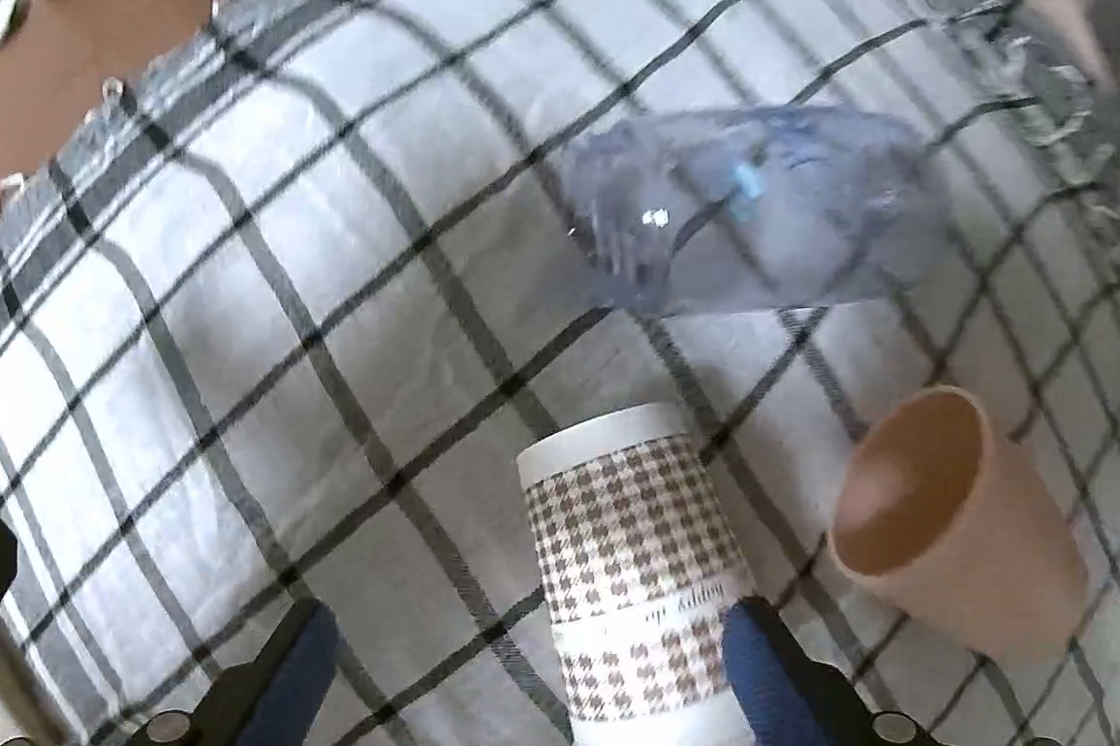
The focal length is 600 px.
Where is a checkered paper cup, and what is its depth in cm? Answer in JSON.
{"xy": [635, 544], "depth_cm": 14.9}
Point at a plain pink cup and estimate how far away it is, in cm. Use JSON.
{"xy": [925, 487], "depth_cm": 18.2}
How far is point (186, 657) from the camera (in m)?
0.20
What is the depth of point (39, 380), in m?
0.20
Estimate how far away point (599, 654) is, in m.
0.15
